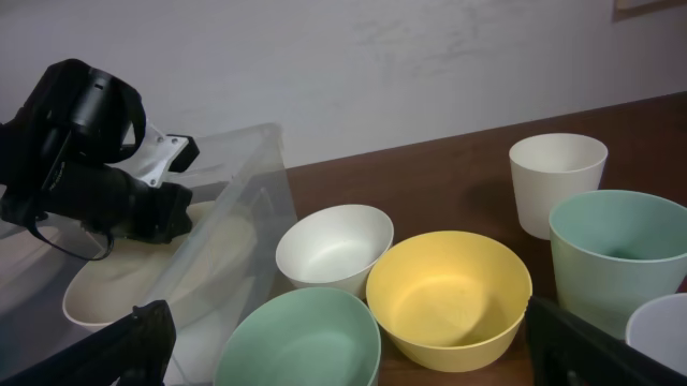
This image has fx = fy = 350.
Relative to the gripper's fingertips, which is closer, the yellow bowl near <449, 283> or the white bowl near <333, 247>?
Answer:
the yellow bowl
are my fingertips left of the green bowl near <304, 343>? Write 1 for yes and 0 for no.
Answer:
0
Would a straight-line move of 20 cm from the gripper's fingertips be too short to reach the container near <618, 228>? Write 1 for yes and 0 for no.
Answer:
1
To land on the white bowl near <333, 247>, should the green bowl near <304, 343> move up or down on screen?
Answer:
up
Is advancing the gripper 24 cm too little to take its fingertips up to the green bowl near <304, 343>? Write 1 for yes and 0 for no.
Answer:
0
